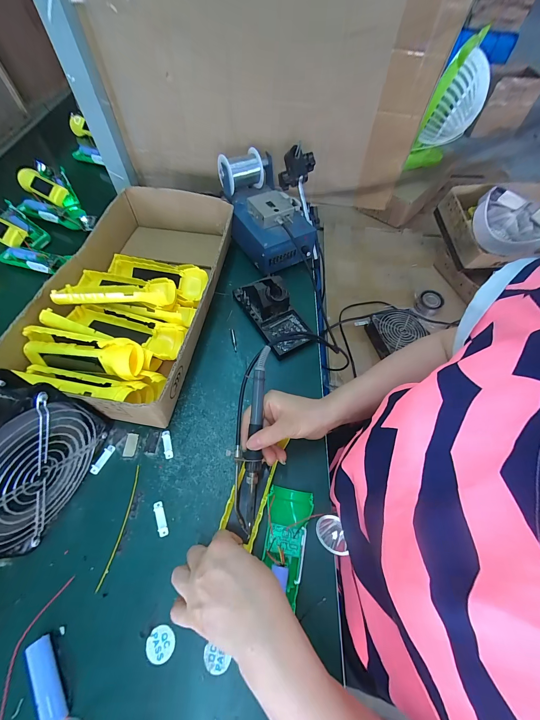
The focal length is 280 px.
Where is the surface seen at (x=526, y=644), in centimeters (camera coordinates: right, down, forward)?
(12.1, 13.4, 13.2)

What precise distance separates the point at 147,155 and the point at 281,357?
0.56 m

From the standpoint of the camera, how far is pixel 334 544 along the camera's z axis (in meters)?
0.32

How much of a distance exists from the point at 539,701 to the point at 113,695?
338 millimetres

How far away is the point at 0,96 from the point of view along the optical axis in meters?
0.84

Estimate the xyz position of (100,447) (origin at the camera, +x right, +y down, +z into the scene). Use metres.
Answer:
(-0.224, 0.116, 0.371)

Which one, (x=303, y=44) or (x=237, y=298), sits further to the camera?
(x=237, y=298)

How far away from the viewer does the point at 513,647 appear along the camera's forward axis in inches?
5.35

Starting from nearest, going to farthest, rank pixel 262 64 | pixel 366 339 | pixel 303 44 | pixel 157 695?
1. pixel 157 695
2. pixel 303 44
3. pixel 262 64
4. pixel 366 339

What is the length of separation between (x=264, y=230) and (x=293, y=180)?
10.8 centimetres

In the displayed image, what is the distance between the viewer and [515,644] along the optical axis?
135mm

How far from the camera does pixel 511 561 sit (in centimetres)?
14.7

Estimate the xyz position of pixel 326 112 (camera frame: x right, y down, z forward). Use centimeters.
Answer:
(10.7, -47.0, 53.1)

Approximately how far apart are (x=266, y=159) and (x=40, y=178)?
55.1 cm

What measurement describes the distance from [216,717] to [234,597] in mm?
146

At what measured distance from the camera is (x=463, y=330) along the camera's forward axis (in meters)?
0.33

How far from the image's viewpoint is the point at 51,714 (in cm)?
24.3

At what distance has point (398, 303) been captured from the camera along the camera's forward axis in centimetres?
80.2

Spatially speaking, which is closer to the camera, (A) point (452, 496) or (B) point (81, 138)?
(A) point (452, 496)

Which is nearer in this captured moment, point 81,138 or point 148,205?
point 148,205

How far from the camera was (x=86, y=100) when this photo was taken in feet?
1.68

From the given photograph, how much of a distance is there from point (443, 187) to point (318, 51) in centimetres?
108.3

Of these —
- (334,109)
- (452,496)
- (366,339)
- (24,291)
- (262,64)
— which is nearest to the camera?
(452,496)
